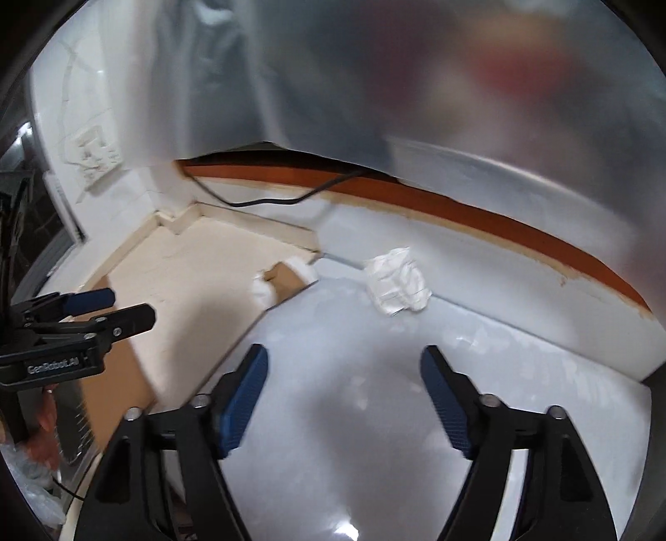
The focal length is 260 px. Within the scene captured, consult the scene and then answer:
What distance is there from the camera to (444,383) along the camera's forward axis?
0.304 ft

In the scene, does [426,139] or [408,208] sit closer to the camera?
[426,139]

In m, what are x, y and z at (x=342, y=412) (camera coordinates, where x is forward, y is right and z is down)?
(0.284, 0.003, 0.155)

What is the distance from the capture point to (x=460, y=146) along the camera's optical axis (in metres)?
0.175

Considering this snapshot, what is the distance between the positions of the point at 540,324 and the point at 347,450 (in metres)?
0.312

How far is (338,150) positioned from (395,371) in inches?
10.66

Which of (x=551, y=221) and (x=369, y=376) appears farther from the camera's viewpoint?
(x=369, y=376)

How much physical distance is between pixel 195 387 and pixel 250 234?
1.144 ft

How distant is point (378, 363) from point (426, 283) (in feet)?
0.449

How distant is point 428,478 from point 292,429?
173mm

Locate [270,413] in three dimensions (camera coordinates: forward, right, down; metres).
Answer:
(0.290, -0.088, 0.164)

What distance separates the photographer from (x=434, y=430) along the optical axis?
0.255 metres

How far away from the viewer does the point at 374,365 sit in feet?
1.058

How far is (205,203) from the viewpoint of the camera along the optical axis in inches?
22.97

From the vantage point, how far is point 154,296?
0.452 metres

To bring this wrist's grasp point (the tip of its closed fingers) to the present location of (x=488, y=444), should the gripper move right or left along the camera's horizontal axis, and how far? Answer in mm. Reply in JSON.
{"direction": "right", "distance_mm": 42}

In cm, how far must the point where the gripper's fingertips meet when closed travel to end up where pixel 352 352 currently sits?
21.7

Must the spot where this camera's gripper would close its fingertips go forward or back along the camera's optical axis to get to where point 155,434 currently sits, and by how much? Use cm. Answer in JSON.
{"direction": "back", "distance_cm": 6.9}

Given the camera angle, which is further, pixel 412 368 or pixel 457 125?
pixel 412 368

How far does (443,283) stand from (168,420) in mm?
354

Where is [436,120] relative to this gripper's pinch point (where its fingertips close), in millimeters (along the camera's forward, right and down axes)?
(40, 78, -171)

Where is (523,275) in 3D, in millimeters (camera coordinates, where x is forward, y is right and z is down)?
(258, 226, -11)

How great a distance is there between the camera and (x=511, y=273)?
26.9cm

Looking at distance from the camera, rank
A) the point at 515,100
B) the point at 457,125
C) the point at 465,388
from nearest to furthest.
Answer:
the point at 465,388 < the point at 515,100 < the point at 457,125

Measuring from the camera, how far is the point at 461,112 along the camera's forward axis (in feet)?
0.499

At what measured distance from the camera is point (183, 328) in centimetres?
39.0

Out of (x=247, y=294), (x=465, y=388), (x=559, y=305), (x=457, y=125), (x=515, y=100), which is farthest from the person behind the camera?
(x=247, y=294)
